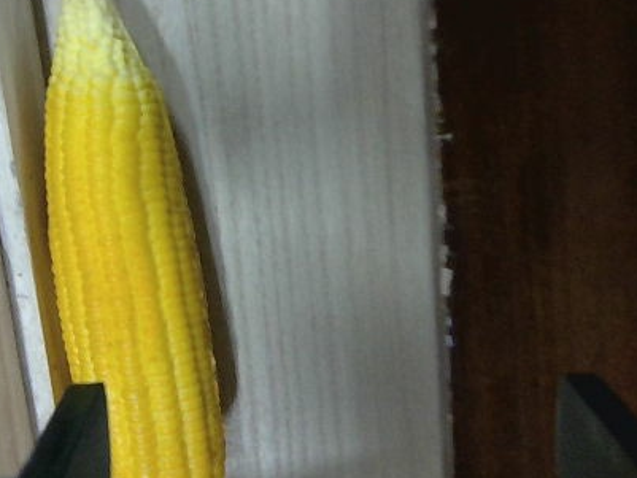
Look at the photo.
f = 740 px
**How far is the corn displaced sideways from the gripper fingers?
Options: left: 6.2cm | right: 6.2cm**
left: 6.2cm

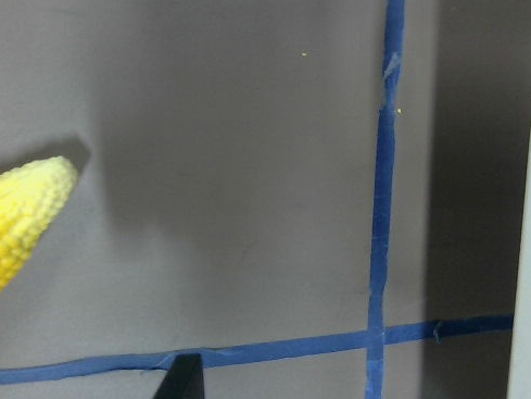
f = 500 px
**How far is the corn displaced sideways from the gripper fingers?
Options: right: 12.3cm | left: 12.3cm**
left: 12.3cm

